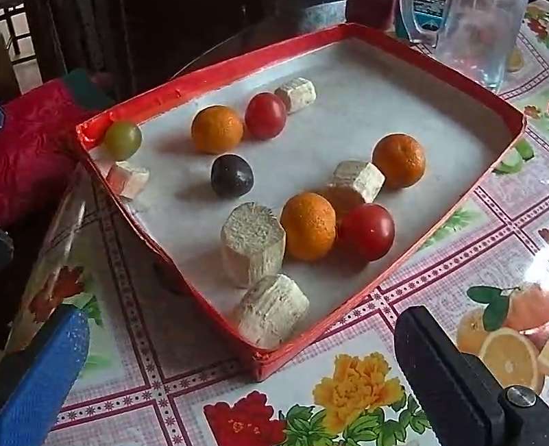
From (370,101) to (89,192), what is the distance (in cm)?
23.6

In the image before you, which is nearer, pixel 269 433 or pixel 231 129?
pixel 269 433

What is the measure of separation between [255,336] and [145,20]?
3.920ft

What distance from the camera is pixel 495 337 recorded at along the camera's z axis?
207mm

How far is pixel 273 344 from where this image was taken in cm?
18.2

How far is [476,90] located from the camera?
0.33 metres

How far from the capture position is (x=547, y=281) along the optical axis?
0.23 metres

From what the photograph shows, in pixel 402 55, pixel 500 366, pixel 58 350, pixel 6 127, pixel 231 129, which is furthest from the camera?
pixel 6 127

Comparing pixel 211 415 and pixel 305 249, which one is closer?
pixel 211 415

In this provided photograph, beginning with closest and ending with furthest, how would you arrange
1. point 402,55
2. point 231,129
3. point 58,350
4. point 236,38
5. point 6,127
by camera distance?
point 58,350, point 231,129, point 402,55, point 236,38, point 6,127

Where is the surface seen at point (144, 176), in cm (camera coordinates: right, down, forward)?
(-7.8, -2.8, 24.6)

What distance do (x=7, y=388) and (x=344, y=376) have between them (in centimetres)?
15.6

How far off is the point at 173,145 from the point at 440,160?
0.647ft

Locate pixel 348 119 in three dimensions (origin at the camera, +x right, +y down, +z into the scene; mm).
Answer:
(59, -81, 324)

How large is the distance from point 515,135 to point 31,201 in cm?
61.8

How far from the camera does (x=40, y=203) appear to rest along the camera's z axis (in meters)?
0.57

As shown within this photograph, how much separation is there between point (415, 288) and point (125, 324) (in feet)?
0.51

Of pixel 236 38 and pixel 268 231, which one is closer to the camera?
pixel 268 231

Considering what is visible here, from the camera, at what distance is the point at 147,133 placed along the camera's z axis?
0.29 m

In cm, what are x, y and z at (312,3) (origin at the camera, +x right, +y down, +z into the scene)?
(8.1, -41.8, 73.3)

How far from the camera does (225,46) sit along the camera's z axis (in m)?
0.47

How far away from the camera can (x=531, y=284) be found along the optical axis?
0.23 metres

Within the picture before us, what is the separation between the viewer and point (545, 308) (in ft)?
0.72
